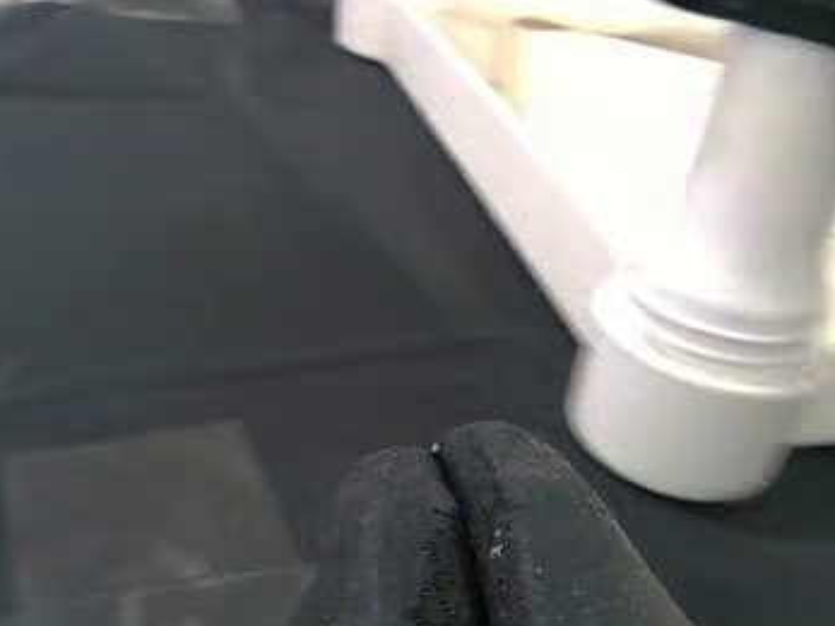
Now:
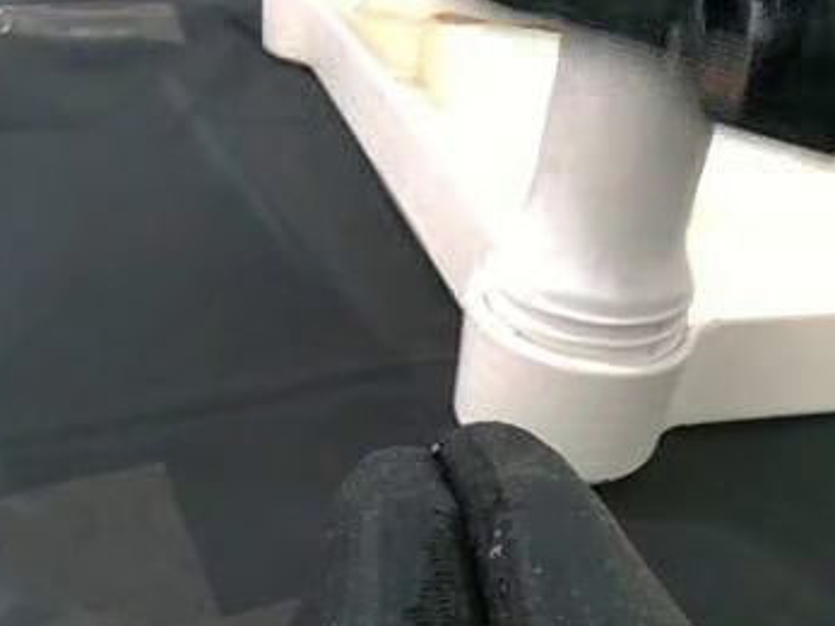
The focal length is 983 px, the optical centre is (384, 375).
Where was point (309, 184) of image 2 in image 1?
[366, 164]
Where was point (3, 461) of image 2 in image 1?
[88, 409]
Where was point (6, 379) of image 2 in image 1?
[86, 333]
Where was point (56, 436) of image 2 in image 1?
[137, 389]
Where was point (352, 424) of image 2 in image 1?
[415, 394]
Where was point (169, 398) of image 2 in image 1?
[241, 359]
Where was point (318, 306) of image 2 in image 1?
[379, 282]
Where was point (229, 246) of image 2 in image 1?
[292, 220]
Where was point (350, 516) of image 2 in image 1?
on the gripper
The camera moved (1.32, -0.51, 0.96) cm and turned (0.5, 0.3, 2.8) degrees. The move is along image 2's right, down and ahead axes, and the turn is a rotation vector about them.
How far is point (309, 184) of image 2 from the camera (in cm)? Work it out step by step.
In image 1: (366, 164)
Lens distortion: small
Corrected for the turn = (366, 164) rotated by (-0.5, -0.3, -2.8) degrees = (351, 174)
Shift in x = 351 - 309 = 42 px
Pixels from centre = 351 - 384 = -33 px
Depth = (focal length × move right - pixels from centre × move ahead) / shift = (983 × 1.32 - (-33) × 0.96) / 42 = (1297.56 - (-31.68)) / 42 = 1329.24 / 42 = 31.6 cm
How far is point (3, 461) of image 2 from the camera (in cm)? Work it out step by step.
In image 1: (88, 409)
Lens distortion: small
Corrected for the turn = (88, 409) rotated by (-0.5, -0.3, -2.8) degrees = (84, 432)
Shift in x = 84 - 3 = 81 px
Pixels from centre = 84 - 384 = -300 px
Depth = (focal length × move right - pixels from centre × move ahead) / shift = (983 × 1.32 - (-300) × 0.96) / 81 = (1297.56 - (-288)) / 81 = 1585.56 / 81 = 19.6 cm
